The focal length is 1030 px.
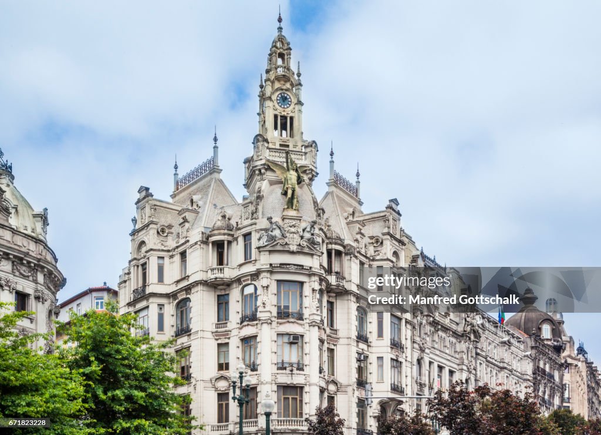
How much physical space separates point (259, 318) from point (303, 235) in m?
7.03

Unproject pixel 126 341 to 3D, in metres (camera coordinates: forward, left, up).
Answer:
(54.22, 9.15, -6.50)

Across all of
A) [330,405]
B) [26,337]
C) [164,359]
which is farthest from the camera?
[330,405]

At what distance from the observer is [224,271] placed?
75938 millimetres

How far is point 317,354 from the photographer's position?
73.7 meters

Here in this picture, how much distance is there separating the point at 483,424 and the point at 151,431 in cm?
2145

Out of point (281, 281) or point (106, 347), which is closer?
point (106, 347)

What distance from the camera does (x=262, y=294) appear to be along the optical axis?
240ft

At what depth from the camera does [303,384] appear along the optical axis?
72.4 meters

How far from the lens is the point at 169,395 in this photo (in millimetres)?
55531

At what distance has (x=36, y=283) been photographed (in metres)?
60.8

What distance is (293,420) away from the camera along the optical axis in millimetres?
71188

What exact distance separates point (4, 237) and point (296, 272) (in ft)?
74.9

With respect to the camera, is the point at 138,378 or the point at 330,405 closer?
the point at 138,378

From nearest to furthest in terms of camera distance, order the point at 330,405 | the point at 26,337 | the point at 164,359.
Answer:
the point at 26,337 → the point at 164,359 → the point at 330,405

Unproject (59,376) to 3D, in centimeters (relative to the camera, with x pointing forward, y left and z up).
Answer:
(4684, 1095, -722)

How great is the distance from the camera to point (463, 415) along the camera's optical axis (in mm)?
63719

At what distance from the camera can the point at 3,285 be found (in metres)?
58.2

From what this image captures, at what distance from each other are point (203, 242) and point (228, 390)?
11.2m

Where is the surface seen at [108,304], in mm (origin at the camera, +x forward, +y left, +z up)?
(56219, 10452, -4754)

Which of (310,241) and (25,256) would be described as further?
(310,241)

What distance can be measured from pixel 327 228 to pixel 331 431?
58.7ft

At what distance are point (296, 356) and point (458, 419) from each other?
44.6 ft
